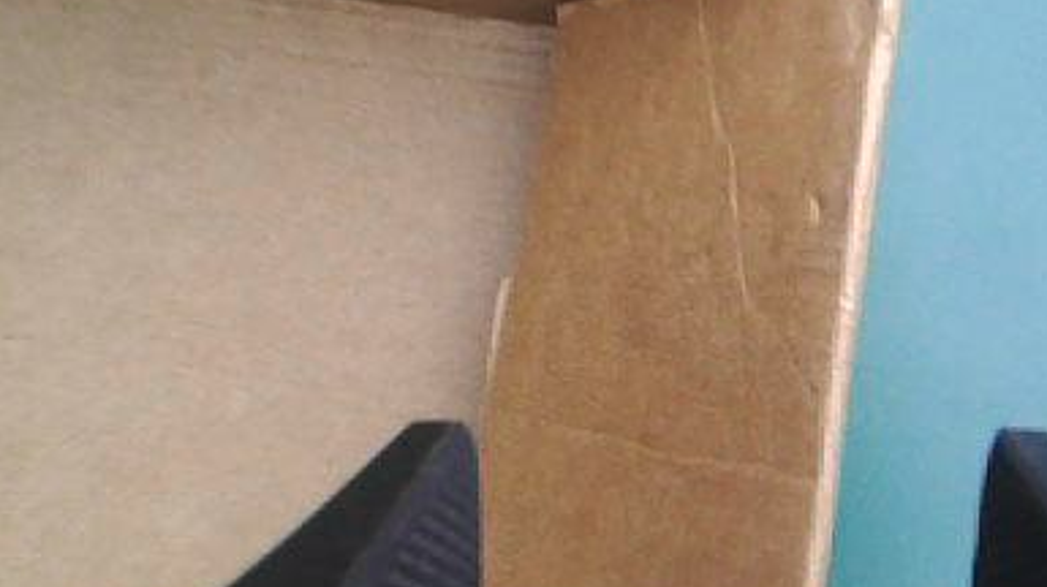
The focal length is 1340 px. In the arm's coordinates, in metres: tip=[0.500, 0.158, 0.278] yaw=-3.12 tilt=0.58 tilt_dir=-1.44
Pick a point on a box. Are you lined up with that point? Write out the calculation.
Box: pixel (270, 148)
Going straight down, the gripper lands at: (756, 496)
Gap right in the image ≈ -0.113 m
Gap up in the image ≈ 0.072 m
Image right, in the arm's axes = (cos(yaw), sin(yaw)) = (cos(-3.12), sin(-3.12)) = (-1.000, -0.022)
Image up, in the arm's axes = (-sin(yaw), cos(yaw)) = (0.022, -1.000)
Move = gap right * image right + gap up * image up = -0.113 * (-1.000, -0.022) + 0.072 * (0.022, -1.000) = (0.115, -0.070) m
New position = tip + move = (0.500, 0.158) + (0.115, -0.070) = (0.615, 0.088) m
Length of the move = sqrt(0.115^2 + (-0.070)^2) = 0.135 m
Lined up (within 0.02 m)? 0.135 >= 0.02, so no
